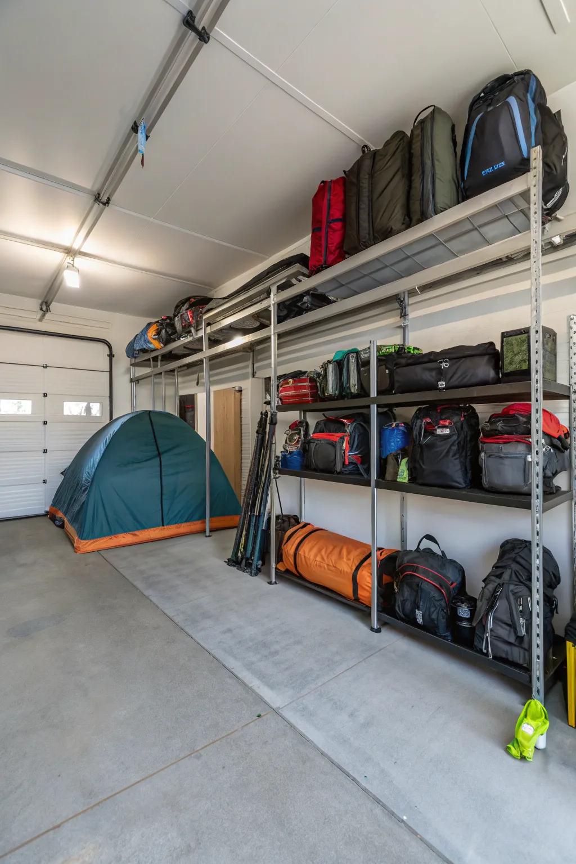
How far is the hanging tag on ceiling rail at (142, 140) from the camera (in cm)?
223.0
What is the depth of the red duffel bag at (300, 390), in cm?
298.2
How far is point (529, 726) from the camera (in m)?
1.398
